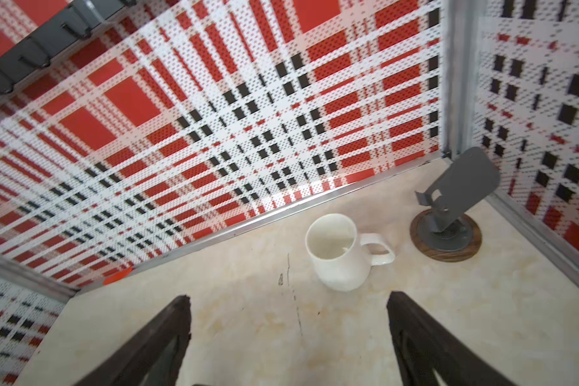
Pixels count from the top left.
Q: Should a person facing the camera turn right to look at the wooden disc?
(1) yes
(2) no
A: (2) no
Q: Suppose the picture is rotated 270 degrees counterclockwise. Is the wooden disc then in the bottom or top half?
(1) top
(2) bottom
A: (2) bottom
